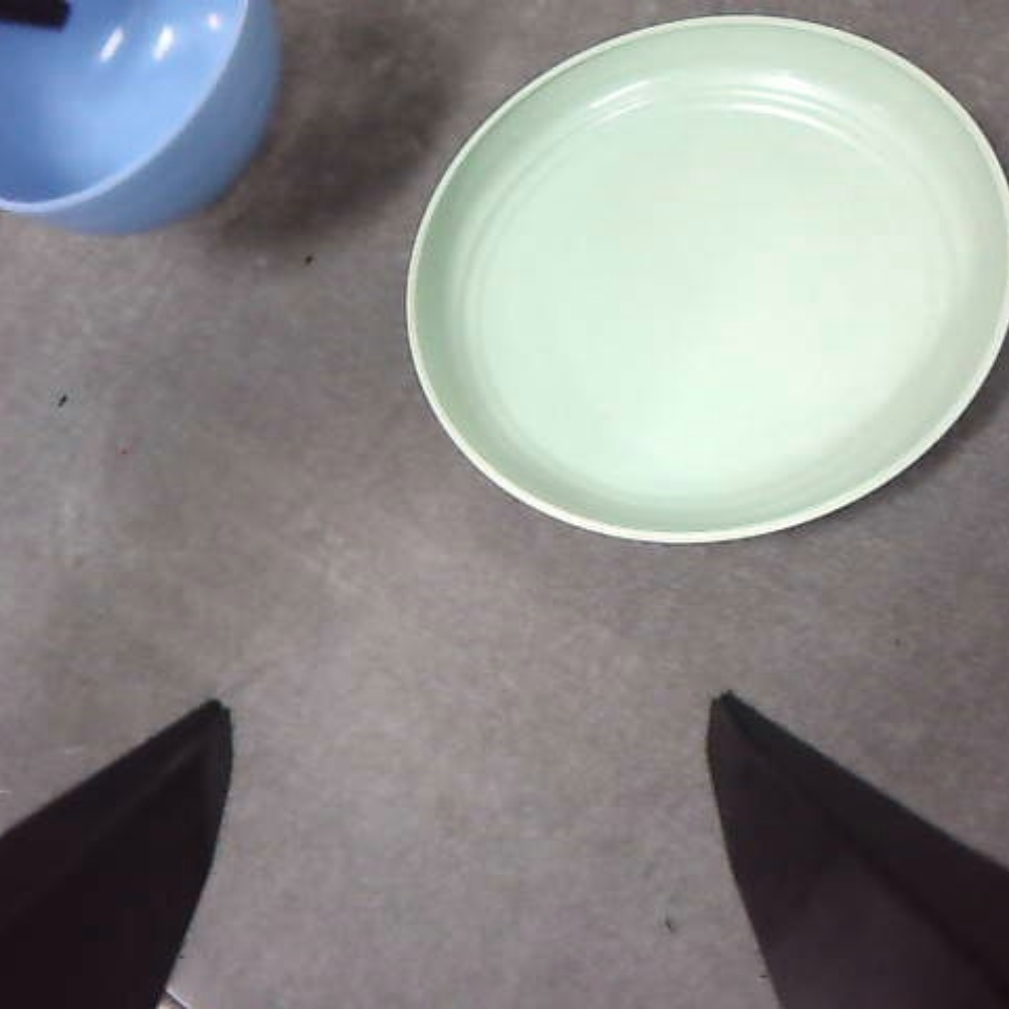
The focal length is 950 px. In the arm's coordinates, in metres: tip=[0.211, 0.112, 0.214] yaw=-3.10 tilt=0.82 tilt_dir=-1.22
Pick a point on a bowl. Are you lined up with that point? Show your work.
Bowl: pixel (118, 104)
Where the gripper would land if it went straight down: (658, 832)
Gap right in the image: about -0.213 m
Gap up in the image: about 0.311 m
Image right, in the arm's axes = (cos(yaw), sin(yaw)) = (cos(-3.10), sin(-3.10)) = (-0.999, -0.042)
Image up, in the arm's axes = (-sin(yaw), cos(yaw)) = (0.042, -0.999)
Move = gap right * image right + gap up * image up = -0.213 * (-0.999, -0.042) + 0.311 * (0.042, -0.999) = (0.226, -0.302) m
Goal = tip + move = (0.211, 0.112) + (0.226, -0.302) = (0.437, -0.190) m
Length of the move = sqrt(0.226^2 + (-0.302)^2) = 0.377 m
Lined up (within 0.02 m)? 0.377 >= 0.02, so no
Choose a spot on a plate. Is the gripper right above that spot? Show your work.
Plate: pixel (715, 272)
Where the gripper would land if it went straight down: (658, 832)
Gap right in the image: about 0.036 m
Gap up in the image: about 0.190 m
Image right, in the arm's axes = (cos(yaw), sin(yaw)) = (cos(-3.10), sin(-3.10)) = (-0.999, -0.042)
Image up, in the arm's axes = (-sin(yaw), cos(yaw)) = (0.042, -0.999)
Move = gap right * image right + gap up * image up = 0.036 * (-0.999, -0.042) + 0.190 * (0.042, -0.999) = (-0.028, -0.191) m
Goal = tip + move = (0.211, 0.112) + (-0.028, -0.191) = (0.183, -0.079) m
Length of the move = sqrt((-0.028)^2 + (-0.191)^2) = 0.193 m
Lined up (within 0.02 m)? 0.193 >= 0.02, so no
